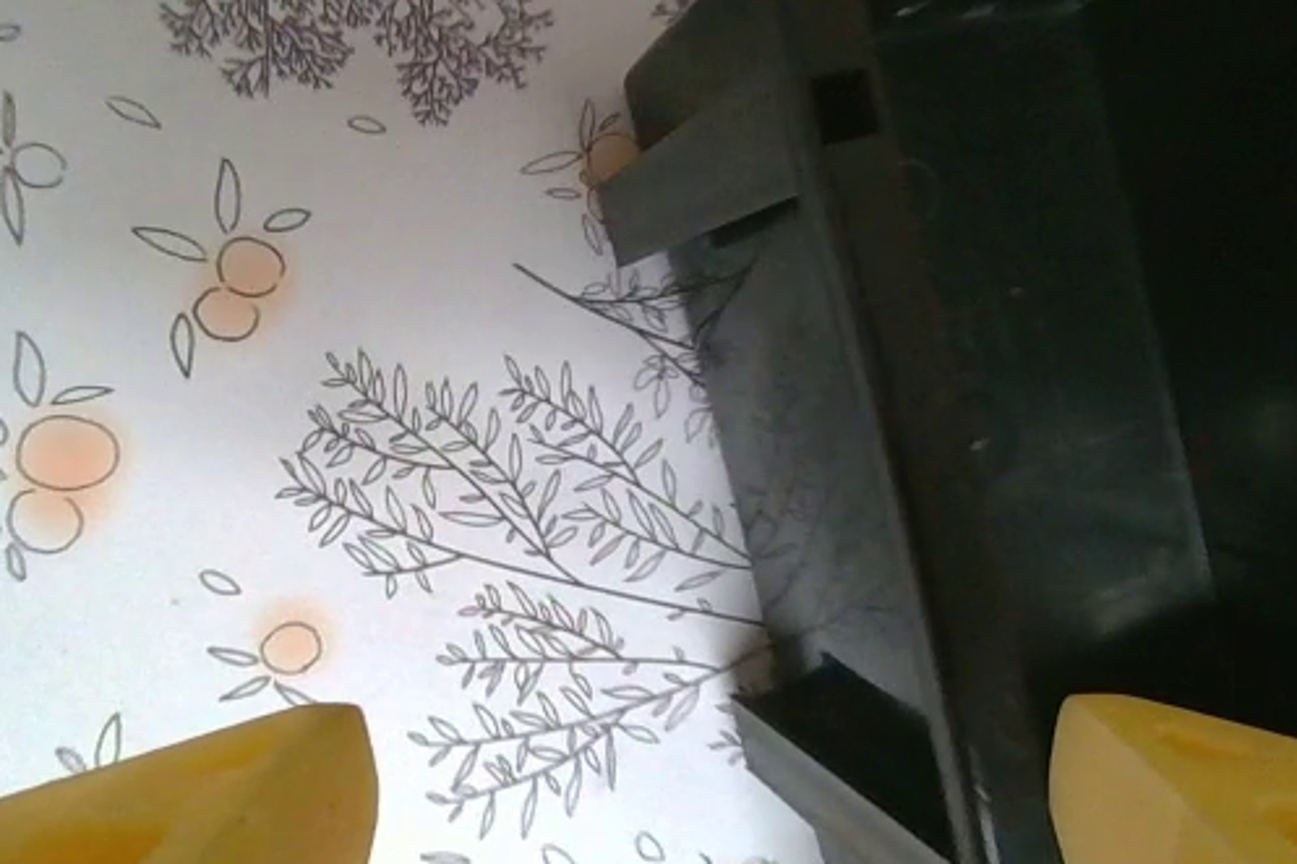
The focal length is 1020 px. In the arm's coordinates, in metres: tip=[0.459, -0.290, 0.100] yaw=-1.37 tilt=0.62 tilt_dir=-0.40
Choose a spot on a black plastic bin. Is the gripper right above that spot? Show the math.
Black plastic bin: at (1157, 264)
Spot straight below the gripper: (533, 604)
Offset right in the picture ≈ 0.117 m
Offset up in the picture ≈ 0.059 m
Picture right, in the arm's axes = (cos(yaw), sin(yaw)) = (cos(-1.37), sin(-1.37)) = (0.199, -0.980)
Picture up, in the arm's axes = (-sin(yaw), cos(yaw)) = (0.980, 0.199)
Move = offset right × picture right + offset up × picture up = 0.117 × (0.199, -0.980) + 0.059 × (0.980, 0.199) = (0.081, -0.103) m
Goal = tip + move = (0.459, -0.290) + (0.081, -0.103) = (0.540, -0.393) m
Distance to move = √(0.081² + (-0.103)²) = 0.131 m
Lined up (within 0.02 m)? 0.131 ≥ 0.02, so no
